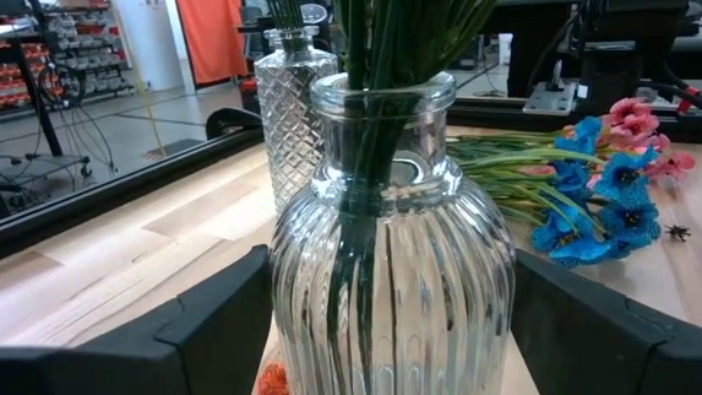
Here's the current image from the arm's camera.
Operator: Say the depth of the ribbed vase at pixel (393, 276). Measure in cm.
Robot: Close to 8.1 cm.
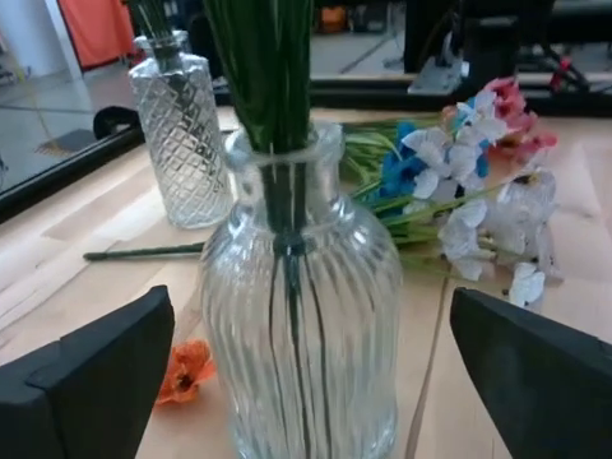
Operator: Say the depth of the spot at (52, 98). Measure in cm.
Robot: Close to 419.3 cm.
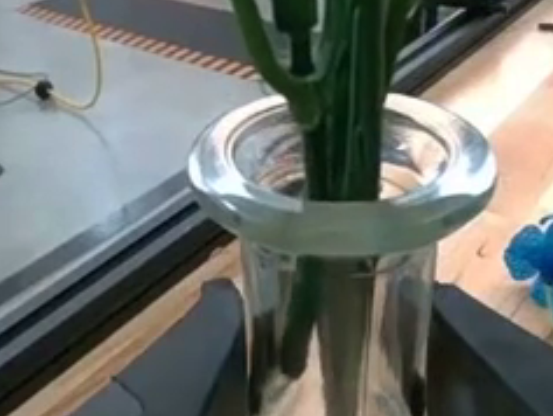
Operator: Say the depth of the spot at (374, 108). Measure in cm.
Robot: Close to 7.6 cm.
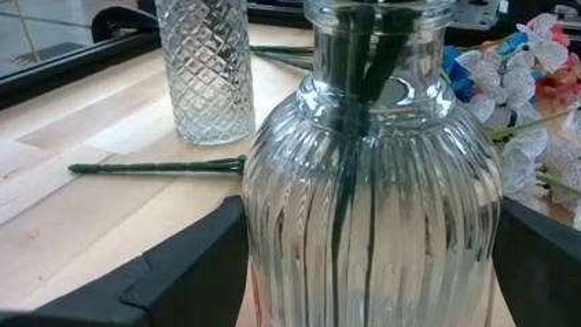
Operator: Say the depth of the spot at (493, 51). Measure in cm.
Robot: Close to 23.3 cm.
